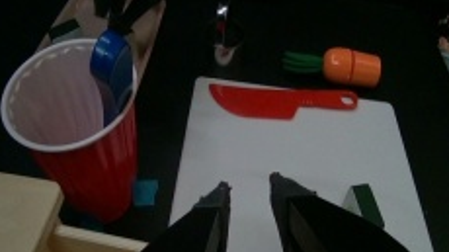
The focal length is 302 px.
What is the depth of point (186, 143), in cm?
33.6
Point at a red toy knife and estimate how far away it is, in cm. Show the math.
Position in the image: (268, 98)
Edge pixels: (215, 100), (355, 106)
Apparent size = √((355 - 215)² + (106 - 100)²) = 140 px
Physical size ≈ 17.7 cm
Distance = focal length · physical size / apparent size = 302 · 17.7 / 140 = 38.2 cm
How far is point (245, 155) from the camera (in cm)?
33.3
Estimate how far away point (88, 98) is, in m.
0.28
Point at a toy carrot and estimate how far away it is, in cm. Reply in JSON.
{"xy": [331, 65], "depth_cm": 39.1}
